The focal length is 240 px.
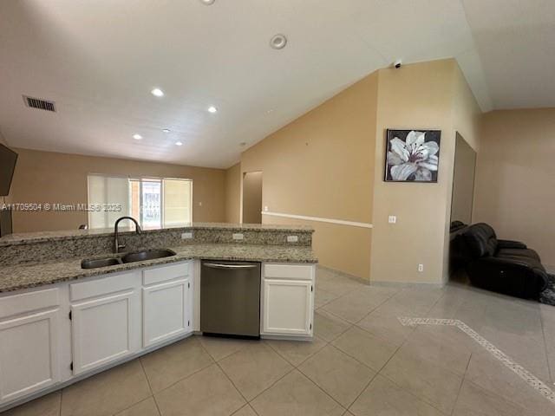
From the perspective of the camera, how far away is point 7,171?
2297 millimetres

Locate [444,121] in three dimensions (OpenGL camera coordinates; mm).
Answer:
(2470, 1277, -3479)

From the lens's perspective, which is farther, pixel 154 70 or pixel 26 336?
pixel 154 70

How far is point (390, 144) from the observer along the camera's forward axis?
3.56m

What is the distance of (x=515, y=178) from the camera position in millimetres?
5023

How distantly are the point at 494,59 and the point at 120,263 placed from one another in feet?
17.7

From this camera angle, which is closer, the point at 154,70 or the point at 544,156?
the point at 154,70

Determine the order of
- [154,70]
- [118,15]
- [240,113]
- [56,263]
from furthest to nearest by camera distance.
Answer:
[240,113]
[154,70]
[118,15]
[56,263]

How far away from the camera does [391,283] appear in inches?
145

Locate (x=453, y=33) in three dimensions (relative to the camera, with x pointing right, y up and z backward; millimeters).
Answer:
(2151, 2129, -2865)

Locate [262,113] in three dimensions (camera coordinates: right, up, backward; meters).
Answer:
(-0.29, 1.81, -4.53)

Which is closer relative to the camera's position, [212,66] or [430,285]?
[212,66]

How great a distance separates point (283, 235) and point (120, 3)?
2685 mm

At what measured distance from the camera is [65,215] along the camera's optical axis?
5.99m

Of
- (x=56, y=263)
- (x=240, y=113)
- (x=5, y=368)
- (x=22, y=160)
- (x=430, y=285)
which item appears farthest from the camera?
(x=22, y=160)

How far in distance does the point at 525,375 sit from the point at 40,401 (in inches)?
142

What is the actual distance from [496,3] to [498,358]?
11.4ft

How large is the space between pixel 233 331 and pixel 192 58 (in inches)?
124

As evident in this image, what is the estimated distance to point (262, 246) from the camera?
262cm

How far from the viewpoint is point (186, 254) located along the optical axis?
221cm

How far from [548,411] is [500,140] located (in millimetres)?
5517

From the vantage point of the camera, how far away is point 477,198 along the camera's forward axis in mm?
5414

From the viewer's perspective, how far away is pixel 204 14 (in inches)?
91.7
